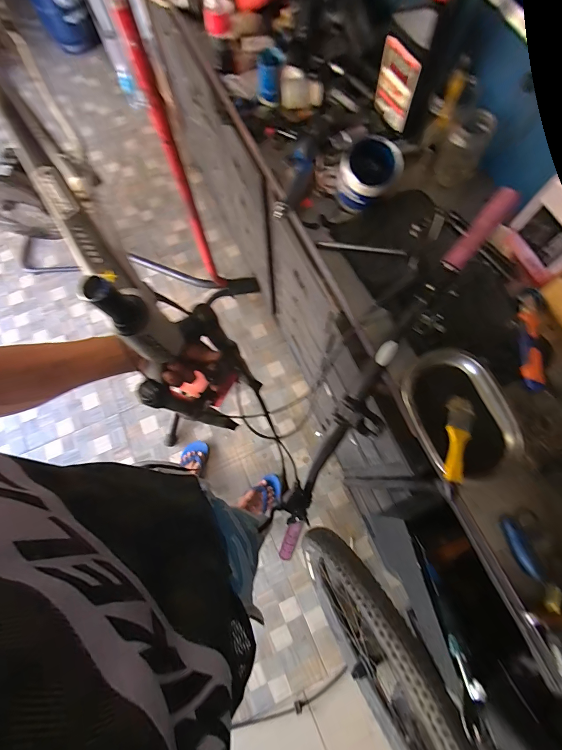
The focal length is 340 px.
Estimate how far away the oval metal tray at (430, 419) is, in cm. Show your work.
Edge pixels: (429, 352), (490, 473)
Actual size ≈ 22.2 cm
Size in pixels = √((490 - 429)² + (473 - 352)²) = 136 px
Depth = focal length · actual size / size in pixels = 340 · 22.2 / 136 = 55.5 cm
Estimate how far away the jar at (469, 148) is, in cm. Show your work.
Edge pixels: (484, 109), (443, 187)
Actual size ≈ 17.4 cm
Size in pixels = √((484 - 443)² + (187 - 109)²) = 88 px
Depth = focal length · actual size / size in pixels = 340 · 17.4 / 88 = 67.2 cm
